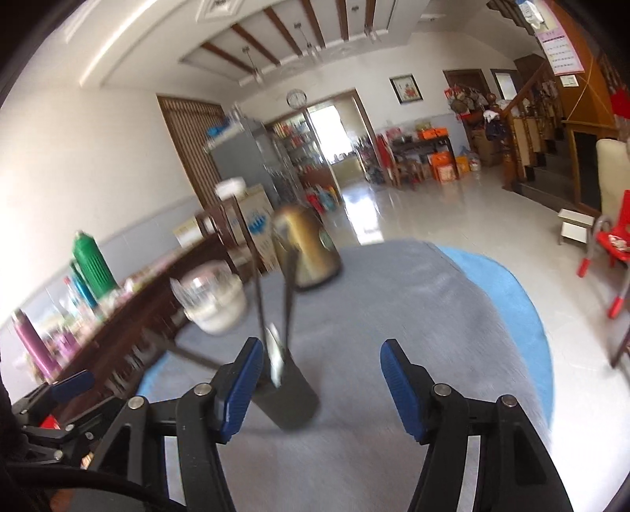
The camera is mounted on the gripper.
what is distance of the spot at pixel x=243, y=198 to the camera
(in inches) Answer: The spot at pixel x=243, y=198 is at a depth of 81.0 inches.
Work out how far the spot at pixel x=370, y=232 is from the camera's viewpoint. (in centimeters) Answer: Relative to the camera, the spot at pixel x=370, y=232 sits at a depth of 252.3 centimeters.
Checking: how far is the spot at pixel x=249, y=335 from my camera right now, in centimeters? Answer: The spot at pixel x=249, y=335 has a depth from the camera of 53.4 centimeters.
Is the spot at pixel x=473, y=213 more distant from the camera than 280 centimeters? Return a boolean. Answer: false
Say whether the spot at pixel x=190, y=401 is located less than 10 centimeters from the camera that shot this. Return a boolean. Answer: true
